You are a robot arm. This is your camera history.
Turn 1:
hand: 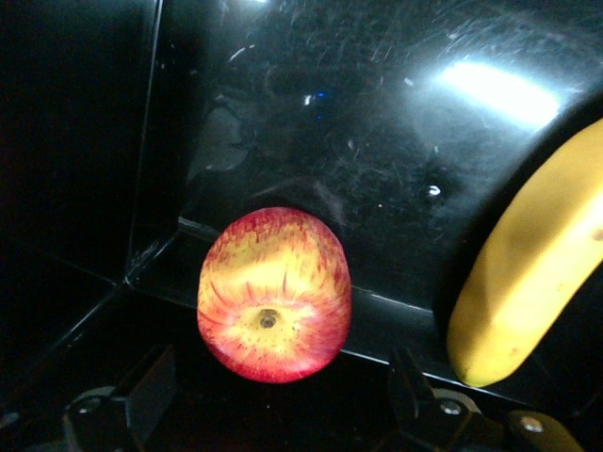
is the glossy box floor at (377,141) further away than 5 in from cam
yes
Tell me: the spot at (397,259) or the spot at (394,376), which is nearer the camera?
the spot at (394,376)
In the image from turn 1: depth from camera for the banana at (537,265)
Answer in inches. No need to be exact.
6 in
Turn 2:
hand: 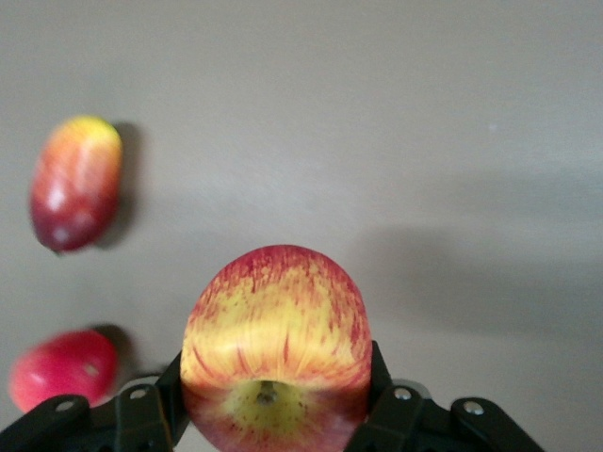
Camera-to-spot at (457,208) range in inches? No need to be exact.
10 in
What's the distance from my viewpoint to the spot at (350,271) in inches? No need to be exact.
11 in
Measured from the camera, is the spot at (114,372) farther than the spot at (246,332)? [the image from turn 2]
yes
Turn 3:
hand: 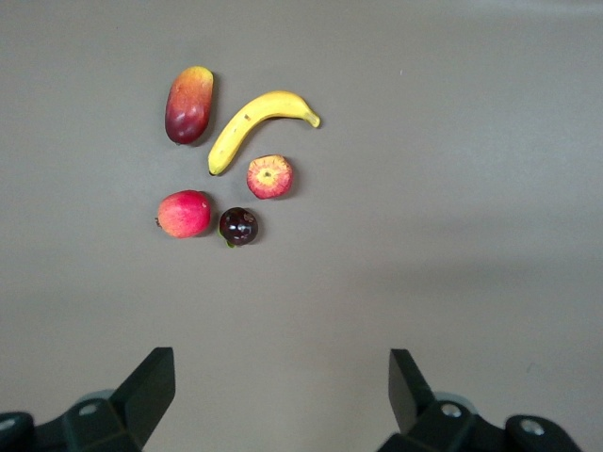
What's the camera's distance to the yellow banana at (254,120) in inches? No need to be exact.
22 in
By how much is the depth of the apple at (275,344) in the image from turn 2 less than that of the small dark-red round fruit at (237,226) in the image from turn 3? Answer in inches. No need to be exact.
18 in
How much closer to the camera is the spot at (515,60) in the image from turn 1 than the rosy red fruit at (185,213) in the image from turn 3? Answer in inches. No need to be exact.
15 in
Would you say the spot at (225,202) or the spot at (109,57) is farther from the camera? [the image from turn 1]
the spot at (225,202)
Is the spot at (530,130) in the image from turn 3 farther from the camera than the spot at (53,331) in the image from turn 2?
yes
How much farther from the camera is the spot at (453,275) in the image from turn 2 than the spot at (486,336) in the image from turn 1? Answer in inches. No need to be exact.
4 in
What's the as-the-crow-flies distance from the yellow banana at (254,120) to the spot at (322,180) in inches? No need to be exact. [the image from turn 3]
6 in
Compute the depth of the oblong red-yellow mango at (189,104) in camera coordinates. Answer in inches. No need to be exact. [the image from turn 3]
21 in
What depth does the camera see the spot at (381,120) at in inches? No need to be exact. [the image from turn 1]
7 in
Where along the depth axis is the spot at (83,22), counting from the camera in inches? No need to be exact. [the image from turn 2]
13 in
